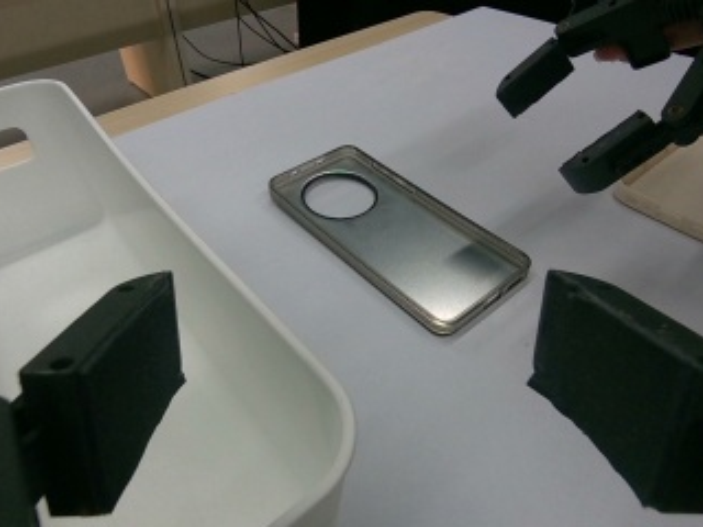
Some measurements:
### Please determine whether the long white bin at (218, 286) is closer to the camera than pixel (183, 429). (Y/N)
Y.

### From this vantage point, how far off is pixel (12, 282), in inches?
Roughly 10.4 inches.

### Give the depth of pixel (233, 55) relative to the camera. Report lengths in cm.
Roughly 218.8 centimetres.

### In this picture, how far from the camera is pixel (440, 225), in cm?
Roughly 31.9 centimetres.

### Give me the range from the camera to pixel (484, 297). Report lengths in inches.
Roughly 10.7 inches.

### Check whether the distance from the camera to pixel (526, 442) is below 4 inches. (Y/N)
N.

